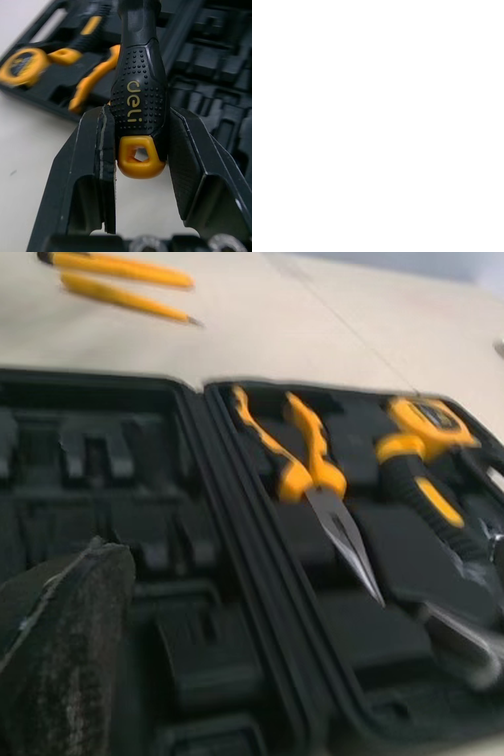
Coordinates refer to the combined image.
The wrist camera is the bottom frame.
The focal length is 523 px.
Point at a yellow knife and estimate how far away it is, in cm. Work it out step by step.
Pixel: (115, 265)
Opposite edges: (37, 253), (193, 280)
Apparent size = √((193 − 37)² + (280 − 253)²) = 158 px
True size ≈ 14.4 cm
Depth = focal length × true size / apparent size = 523 × 14.4 / 158 = 47.7 cm
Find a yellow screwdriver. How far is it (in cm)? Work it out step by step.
Pixel: (128, 300)
Opposite edges: (60, 278), (198, 322)
Apparent size = √((198 − 60)² + (322 − 278)²) = 145 px
True size ≈ 12.2 cm
Depth = focal length × true size / apparent size = 523 × 12.2 / 145 = 44.0 cm
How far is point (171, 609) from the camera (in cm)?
18.0
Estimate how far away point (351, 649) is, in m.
0.176
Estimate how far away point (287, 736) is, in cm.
14.8
